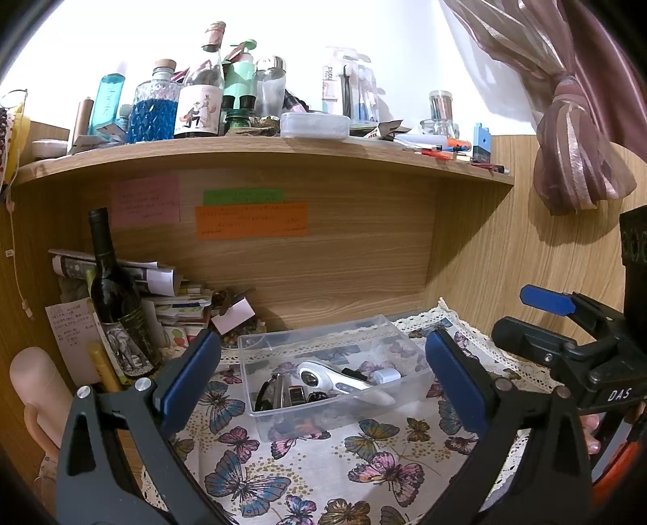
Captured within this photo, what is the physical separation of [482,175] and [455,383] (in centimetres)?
34.2

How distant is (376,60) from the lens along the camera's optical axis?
0.42 m

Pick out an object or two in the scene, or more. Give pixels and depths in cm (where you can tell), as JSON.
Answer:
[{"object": "clear plastic bin", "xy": [259, 351]}, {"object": "pink mug", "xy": [37, 388]}, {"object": "white magnifier", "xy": [336, 378], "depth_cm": 33.6}, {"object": "wooden shelf", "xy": [263, 150], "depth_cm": 20.6}, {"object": "dark wine bottle", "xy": [117, 307], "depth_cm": 21.9}, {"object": "butterfly cloth", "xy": [364, 465], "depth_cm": 22.0}]

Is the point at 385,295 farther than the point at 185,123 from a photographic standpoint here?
Yes

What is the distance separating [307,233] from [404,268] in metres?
0.26

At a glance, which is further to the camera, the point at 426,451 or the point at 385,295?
the point at 385,295

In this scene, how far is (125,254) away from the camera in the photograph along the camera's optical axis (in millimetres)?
358

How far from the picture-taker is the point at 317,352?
43.7 centimetres

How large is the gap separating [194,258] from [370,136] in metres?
0.36

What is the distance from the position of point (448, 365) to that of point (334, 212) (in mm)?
416

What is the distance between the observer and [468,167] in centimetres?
28.8

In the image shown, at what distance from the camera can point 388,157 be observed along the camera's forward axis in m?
0.25

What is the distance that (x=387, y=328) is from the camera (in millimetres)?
414

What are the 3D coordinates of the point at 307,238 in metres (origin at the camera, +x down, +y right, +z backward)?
(-0.042, -0.031, -0.475)

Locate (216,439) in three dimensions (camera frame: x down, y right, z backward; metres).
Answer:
(0.230, -0.137, -0.234)

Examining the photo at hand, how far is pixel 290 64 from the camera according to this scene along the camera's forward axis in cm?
37.1

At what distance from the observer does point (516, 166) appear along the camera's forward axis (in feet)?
1.05

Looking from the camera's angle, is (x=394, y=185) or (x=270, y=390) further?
(x=394, y=185)
